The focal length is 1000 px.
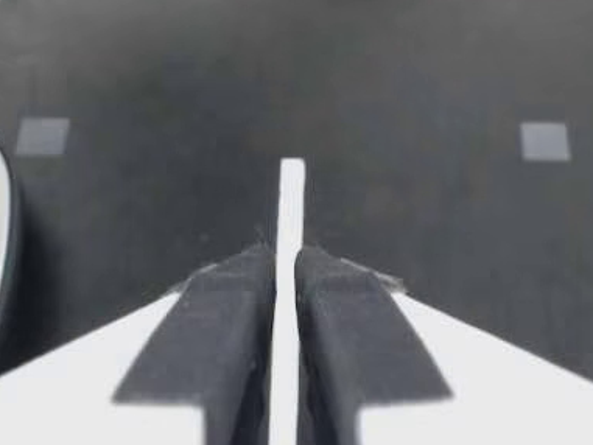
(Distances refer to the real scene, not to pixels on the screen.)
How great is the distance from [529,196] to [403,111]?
6.5cm

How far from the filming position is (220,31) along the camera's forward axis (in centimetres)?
45.0

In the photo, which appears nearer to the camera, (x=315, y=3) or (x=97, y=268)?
(x=97, y=268)

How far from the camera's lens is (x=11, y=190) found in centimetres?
37.4

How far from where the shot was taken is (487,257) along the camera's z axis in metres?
0.391

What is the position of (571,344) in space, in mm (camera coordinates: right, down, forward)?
(103, 46, 372)

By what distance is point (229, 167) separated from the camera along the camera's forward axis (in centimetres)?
41.3

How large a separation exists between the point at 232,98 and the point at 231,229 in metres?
0.066

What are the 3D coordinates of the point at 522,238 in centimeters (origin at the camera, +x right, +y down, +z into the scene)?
(9.0, 0.7, 39.5)

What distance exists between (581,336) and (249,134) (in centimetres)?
15.8

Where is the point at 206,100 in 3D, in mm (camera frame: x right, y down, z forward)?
(-39, -53, 431)

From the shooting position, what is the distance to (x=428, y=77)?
43.6cm

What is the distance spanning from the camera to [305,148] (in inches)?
16.44

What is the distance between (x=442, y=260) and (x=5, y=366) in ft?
0.563

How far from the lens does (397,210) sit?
15.82 inches

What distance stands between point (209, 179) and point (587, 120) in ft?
0.534

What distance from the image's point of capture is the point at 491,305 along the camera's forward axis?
0.381 m

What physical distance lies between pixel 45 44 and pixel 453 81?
0.600 feet

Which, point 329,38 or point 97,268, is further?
point 329,38

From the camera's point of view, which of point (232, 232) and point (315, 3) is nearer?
point (232, 232)

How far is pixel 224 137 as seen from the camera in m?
0.421
